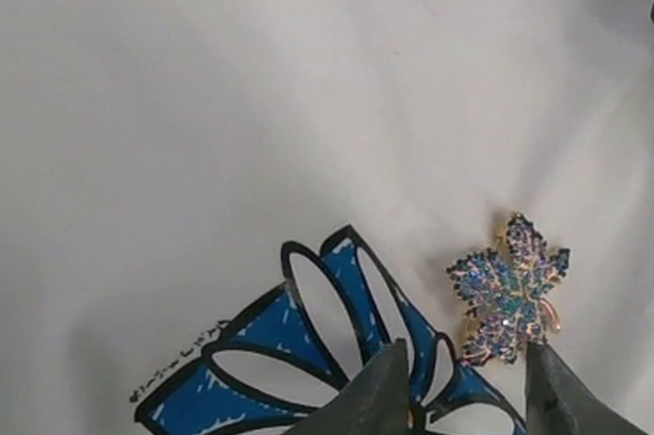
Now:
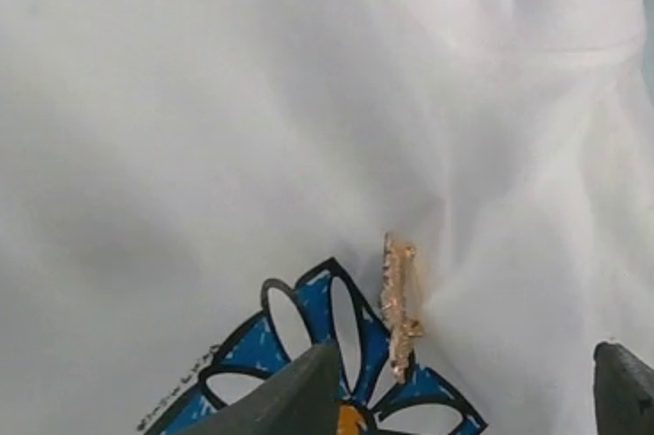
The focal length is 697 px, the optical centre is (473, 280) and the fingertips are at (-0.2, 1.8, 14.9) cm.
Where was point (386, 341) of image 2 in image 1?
[427, 328]
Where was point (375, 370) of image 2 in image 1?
[429, 359]
